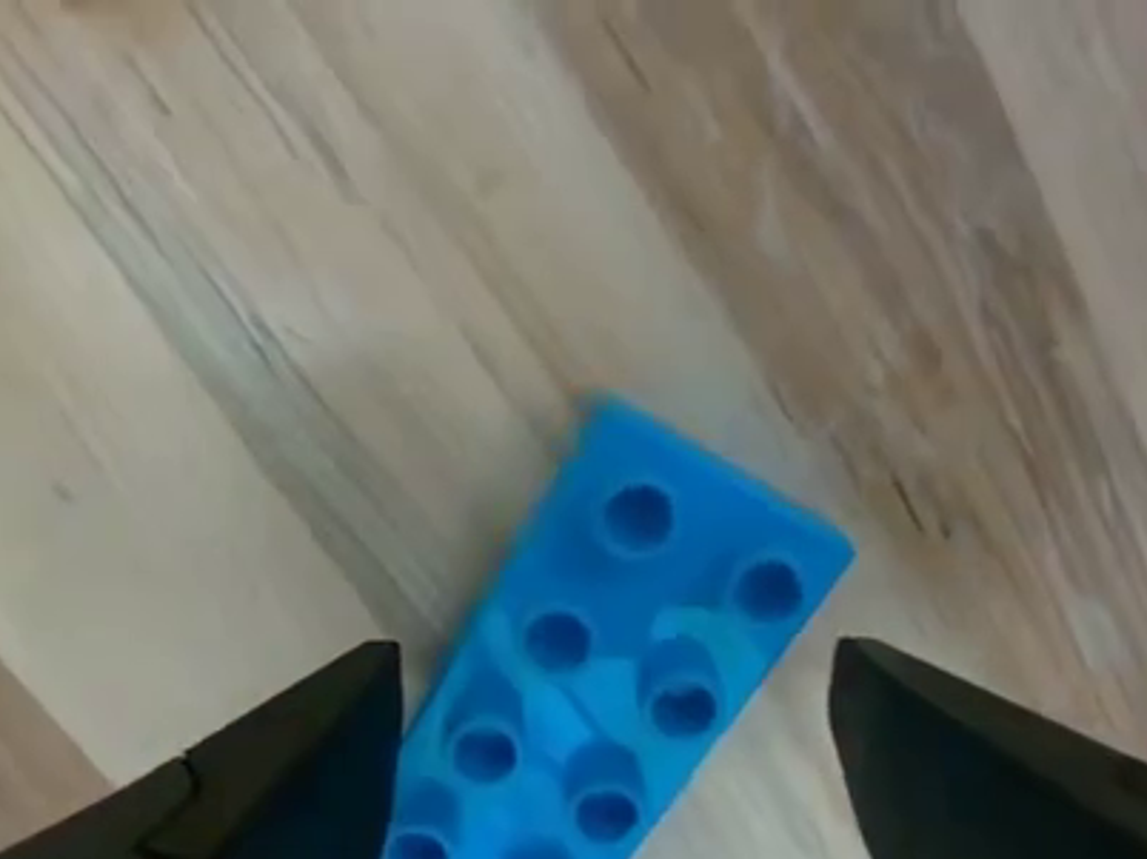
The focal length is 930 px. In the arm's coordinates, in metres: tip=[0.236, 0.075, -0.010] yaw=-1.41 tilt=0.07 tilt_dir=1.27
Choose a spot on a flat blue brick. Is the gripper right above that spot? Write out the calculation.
Flat blue brick: at (597, 757)
Where the gripper would land: (630, 683)
Gap right in the picture ≈ -0.004 m
Gap up in the picture ≈ -0.006 m
Picture right, in the arm's axes = (cos(yaw), sin(yaw)) = (cos(-1.41), sin(-1.41)) = (0.160, -0.987)
Picture up, in the arm's axes = (-sin(yaw), cos(yaw)) = (0.987, 0.160)
Move = gap right × picture right + gap up × picture up = -0.004 × (0.160, -0.987) + (-0.006) × (0.987, 0.160) = (-0.007, 0.003) m
New position = tip + move = (0.236, 0.075) + (-0.007, 0.003) = (0.229, 0.078) m
Distance to move = √((-0.007)² + 0.003²) = 0.008 m
Lined up (within 0.02 m)? 0.008 < 0.02, so yes
